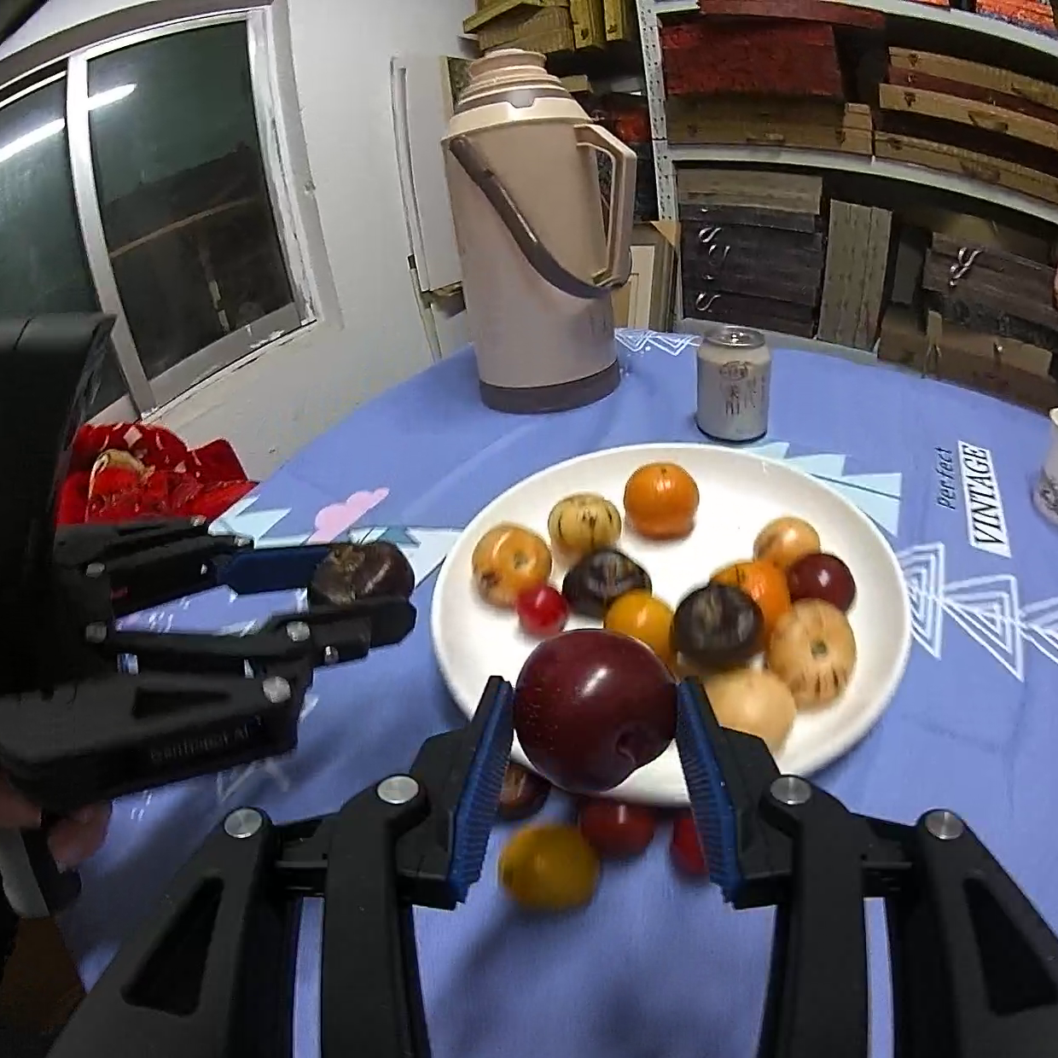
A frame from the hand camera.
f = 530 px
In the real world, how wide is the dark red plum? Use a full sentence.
The span of the dark red plum from edge to edge is 38 millimetres.

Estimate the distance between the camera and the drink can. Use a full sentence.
From the lens, the drink can is about 404 millimetres away.

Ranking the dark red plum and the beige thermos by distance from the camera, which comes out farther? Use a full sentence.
As for the dark red plum and the beige thermos, the farther away is the beige thermos.

